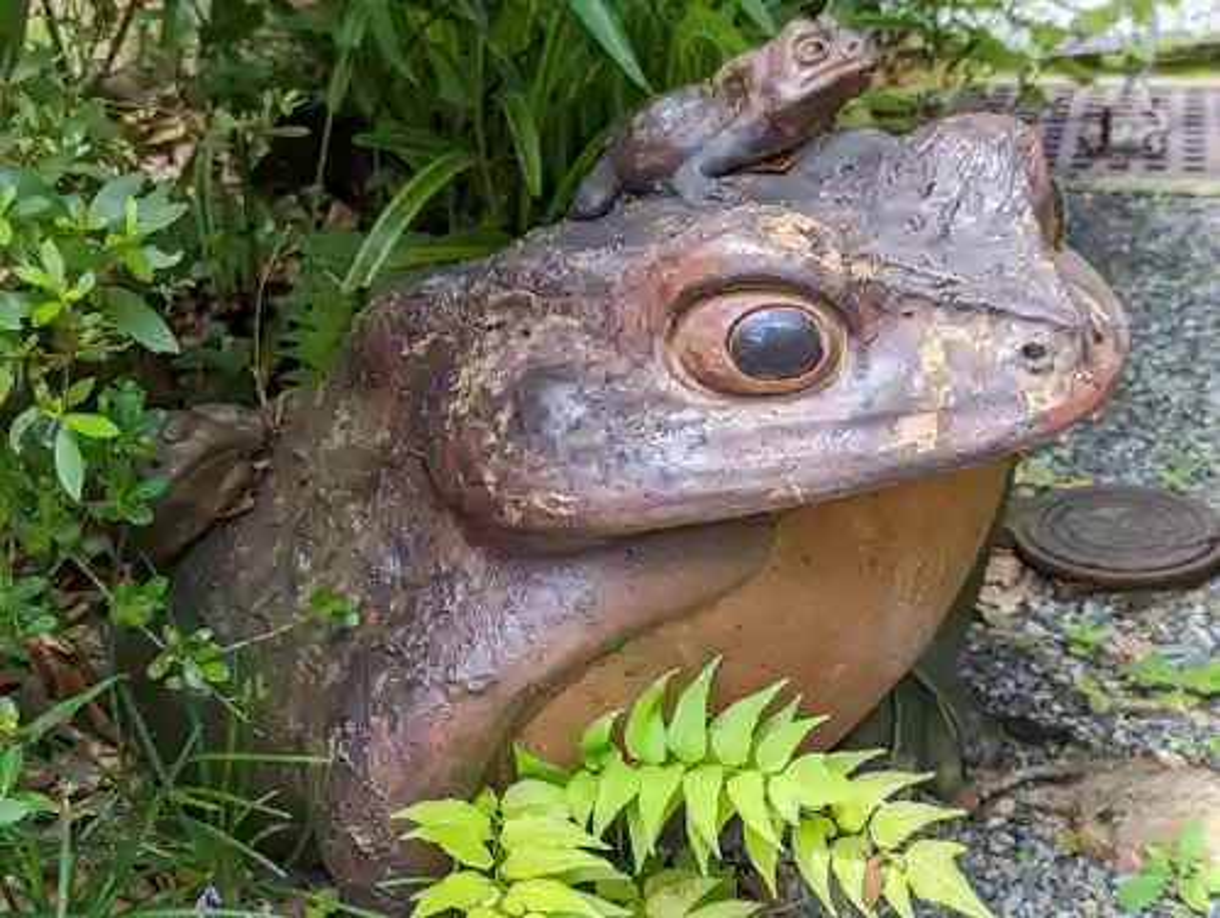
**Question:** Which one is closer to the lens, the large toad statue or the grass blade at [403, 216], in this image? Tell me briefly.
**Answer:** The nearer one is the large toad statue.

